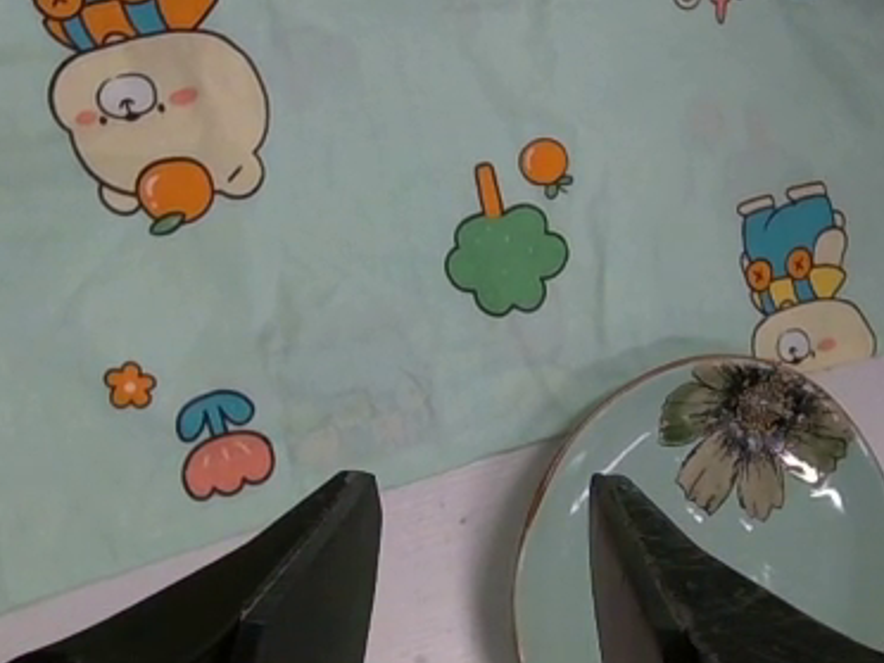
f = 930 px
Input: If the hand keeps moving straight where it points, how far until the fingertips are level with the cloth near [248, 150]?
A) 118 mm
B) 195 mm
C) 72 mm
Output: B
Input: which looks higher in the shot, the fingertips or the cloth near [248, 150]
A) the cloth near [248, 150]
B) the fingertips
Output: A
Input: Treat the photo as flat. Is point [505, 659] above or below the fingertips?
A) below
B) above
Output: A
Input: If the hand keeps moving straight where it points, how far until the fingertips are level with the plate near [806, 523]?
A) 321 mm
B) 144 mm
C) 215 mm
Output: B
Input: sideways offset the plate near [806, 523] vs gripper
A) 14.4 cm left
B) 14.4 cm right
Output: B
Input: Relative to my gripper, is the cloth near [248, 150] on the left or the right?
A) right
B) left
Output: B
